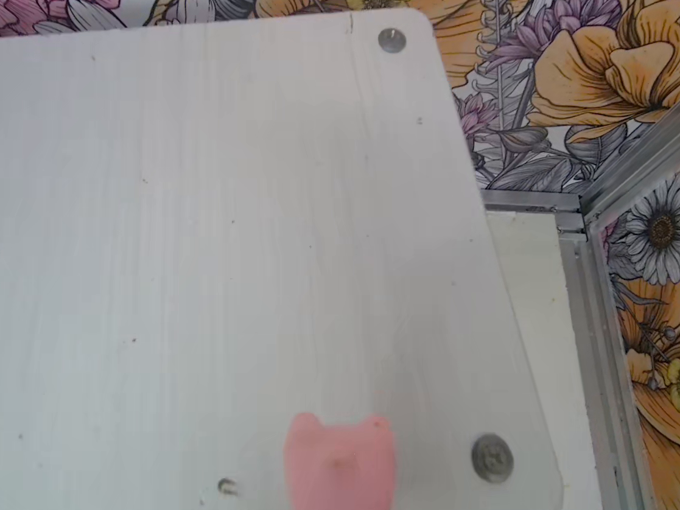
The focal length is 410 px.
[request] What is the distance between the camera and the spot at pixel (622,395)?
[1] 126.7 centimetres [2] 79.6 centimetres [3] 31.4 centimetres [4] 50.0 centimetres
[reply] [4] 50.0 centimetres
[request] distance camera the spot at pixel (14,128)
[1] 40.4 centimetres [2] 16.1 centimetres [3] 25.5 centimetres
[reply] [2] 16.1 centimetres
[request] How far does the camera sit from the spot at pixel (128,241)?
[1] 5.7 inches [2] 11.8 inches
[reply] [1] 5.7 inches
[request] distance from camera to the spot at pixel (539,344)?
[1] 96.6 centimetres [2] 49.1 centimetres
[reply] [2] 49.1 centimetres
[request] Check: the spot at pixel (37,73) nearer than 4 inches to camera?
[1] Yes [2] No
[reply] [2] No
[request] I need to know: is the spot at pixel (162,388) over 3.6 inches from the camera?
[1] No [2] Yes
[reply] [2] Yes
